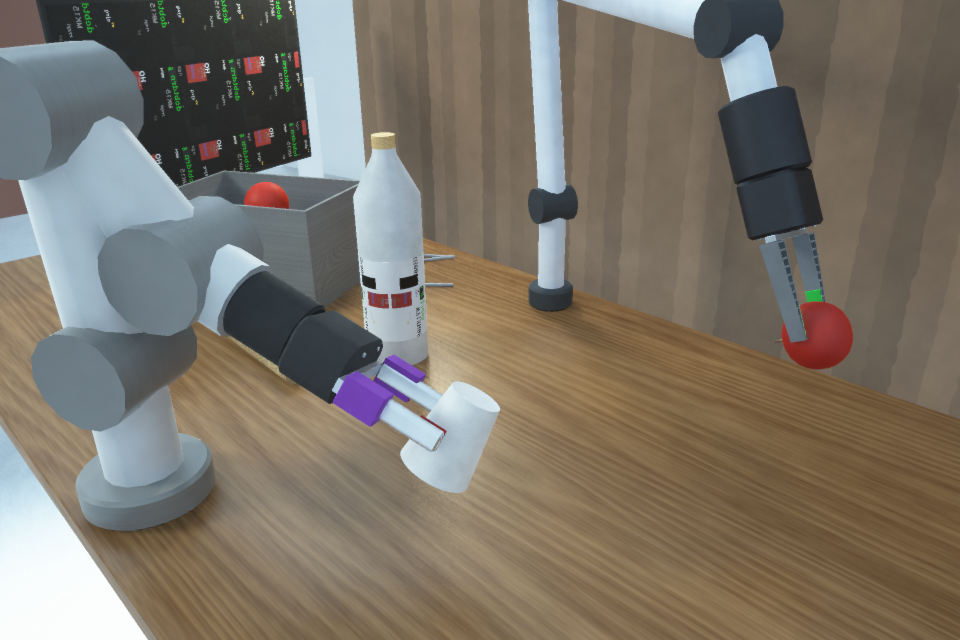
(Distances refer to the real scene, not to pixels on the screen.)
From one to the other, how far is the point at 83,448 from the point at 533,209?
0.697m

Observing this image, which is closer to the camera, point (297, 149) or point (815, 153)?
point (815, 153)

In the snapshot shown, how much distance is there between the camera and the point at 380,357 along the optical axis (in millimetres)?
1044

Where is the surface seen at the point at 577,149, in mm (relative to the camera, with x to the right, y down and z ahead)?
(190, -332, 1469)

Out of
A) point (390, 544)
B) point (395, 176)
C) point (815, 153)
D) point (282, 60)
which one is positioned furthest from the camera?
point (282, 60)

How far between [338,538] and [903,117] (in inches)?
36.31

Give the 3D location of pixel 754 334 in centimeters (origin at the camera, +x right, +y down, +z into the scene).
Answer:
(47.5, 2.5, 130.4)

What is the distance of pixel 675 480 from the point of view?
80.0 centimetres

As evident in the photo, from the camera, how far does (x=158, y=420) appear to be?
741 mm

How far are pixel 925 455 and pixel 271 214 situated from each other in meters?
0.941

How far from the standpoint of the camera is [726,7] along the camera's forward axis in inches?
26.62

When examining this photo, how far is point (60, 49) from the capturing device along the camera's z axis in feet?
2.031

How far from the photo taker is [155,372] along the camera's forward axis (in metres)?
0.711

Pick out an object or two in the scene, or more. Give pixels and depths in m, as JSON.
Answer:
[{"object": "cup", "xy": [459, 440], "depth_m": 0.632}]

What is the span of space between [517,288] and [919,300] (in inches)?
24.04

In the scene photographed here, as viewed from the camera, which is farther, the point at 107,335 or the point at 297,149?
the point at 297,149

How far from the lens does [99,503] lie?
729 millimetres

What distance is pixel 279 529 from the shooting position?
73.9 centimetres
